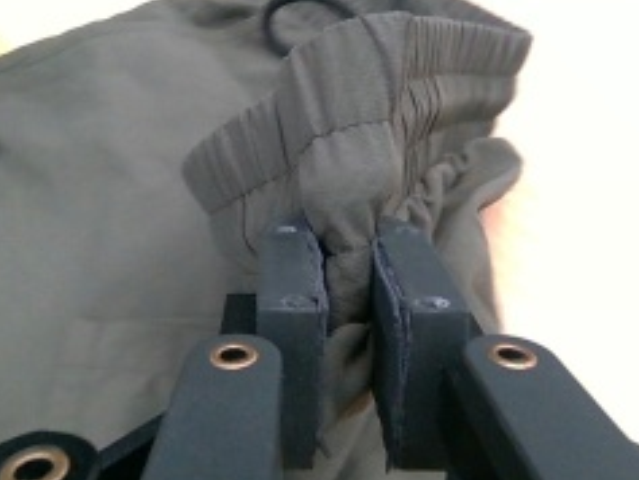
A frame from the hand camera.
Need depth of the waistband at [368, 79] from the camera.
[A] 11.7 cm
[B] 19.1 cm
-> A
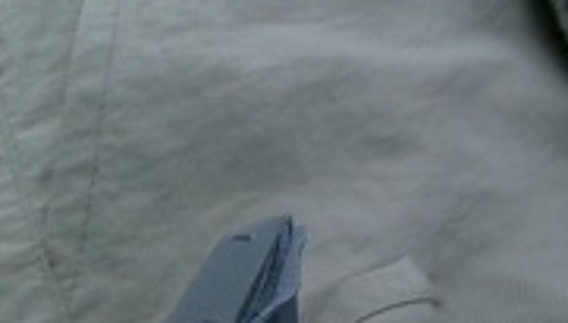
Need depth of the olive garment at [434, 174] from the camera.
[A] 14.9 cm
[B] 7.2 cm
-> A
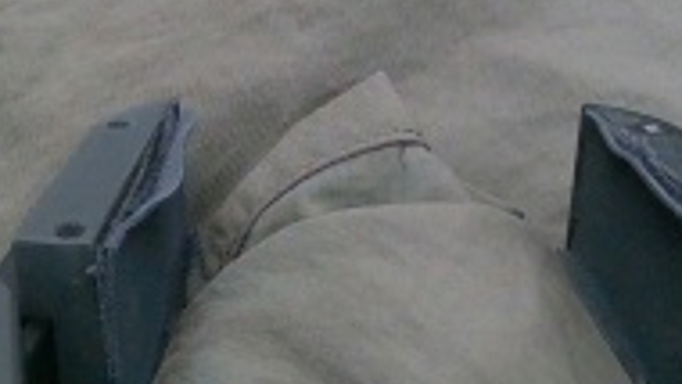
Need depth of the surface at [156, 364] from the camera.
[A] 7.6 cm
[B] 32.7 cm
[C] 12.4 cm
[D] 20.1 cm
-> A
